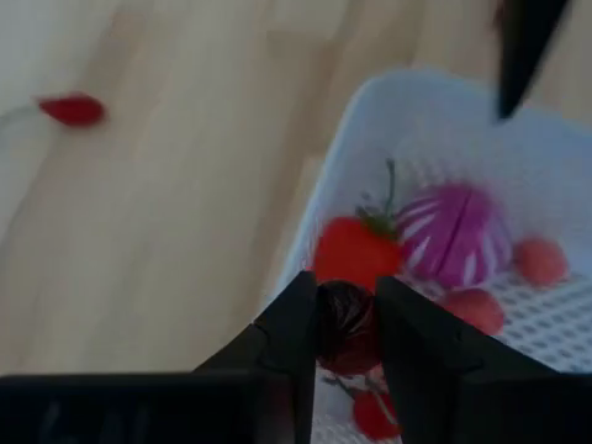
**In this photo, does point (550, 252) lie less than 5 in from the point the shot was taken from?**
no

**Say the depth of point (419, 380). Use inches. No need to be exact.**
about 3 in

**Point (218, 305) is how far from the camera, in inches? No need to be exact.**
about 9 in

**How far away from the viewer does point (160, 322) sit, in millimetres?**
about 215 mm

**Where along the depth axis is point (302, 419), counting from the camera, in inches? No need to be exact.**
about 3 in

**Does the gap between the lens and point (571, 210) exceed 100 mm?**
yes

